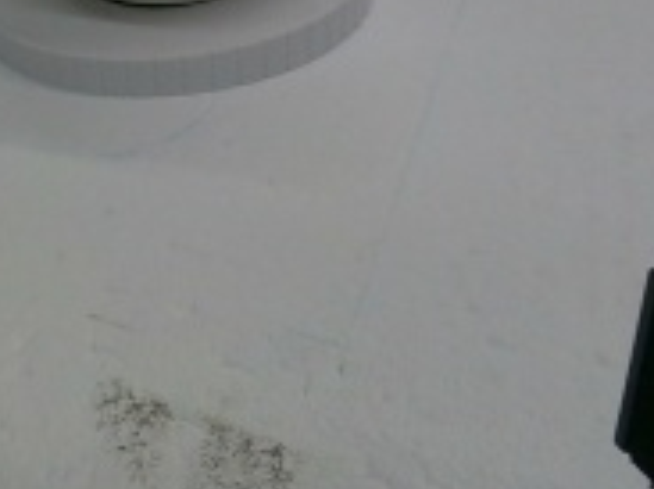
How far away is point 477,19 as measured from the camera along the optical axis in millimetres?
324

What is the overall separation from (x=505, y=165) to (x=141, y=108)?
12.3 cm

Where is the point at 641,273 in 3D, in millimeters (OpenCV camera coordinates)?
(80, 8, 224)

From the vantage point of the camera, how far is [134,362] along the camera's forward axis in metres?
0.19

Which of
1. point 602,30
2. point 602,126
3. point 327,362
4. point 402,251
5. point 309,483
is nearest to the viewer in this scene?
point 309,483

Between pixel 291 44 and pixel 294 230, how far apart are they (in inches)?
3.59

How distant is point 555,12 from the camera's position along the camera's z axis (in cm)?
33.0

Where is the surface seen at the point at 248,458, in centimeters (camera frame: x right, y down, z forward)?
(-1.8, 4.8, 17.2)

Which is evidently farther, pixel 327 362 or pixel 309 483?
pixel 327 362

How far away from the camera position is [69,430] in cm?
17.3

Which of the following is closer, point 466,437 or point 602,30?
point 466,437

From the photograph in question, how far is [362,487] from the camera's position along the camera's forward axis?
0.557 ft

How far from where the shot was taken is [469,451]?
7.05 inches

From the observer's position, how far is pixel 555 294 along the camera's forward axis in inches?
8.52

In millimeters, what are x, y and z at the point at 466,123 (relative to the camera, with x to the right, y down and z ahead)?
(44, -40, 272)

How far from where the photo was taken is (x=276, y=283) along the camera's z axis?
213 mm

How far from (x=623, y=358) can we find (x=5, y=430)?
0.487 feet

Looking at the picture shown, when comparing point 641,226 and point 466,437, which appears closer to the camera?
point 466,437

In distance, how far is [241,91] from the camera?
281 millimetres

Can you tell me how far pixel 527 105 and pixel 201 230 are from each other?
12.3 centimetres

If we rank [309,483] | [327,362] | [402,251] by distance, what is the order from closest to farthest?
[309,483] → [327,362] → [402,251]

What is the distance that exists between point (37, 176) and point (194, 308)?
8.0cm

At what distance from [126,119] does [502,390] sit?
154mm
